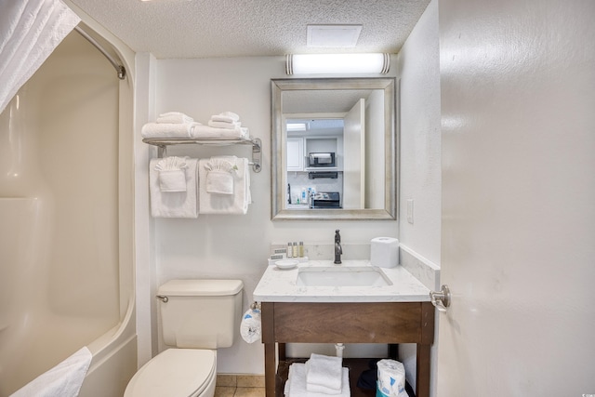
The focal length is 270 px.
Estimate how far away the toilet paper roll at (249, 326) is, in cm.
132.0
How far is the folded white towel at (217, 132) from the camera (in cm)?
149.3
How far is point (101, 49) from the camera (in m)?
1.55
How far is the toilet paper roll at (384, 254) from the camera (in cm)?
155.8
